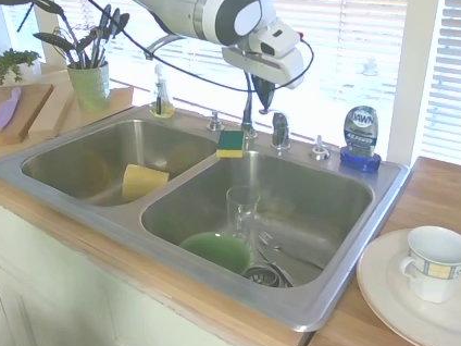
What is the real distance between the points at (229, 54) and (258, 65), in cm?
8.3
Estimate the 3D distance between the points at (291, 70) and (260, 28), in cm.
9.4
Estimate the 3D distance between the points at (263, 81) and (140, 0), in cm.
30.8
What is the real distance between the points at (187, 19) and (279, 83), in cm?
22.6
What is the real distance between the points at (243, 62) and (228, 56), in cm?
4.3
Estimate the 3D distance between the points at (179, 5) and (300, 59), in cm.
24.1
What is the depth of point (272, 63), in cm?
80.8
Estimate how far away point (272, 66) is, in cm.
81.4
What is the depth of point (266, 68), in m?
0.825
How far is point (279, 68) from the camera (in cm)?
79.9
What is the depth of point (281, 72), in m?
0.801
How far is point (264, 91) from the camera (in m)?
0.895
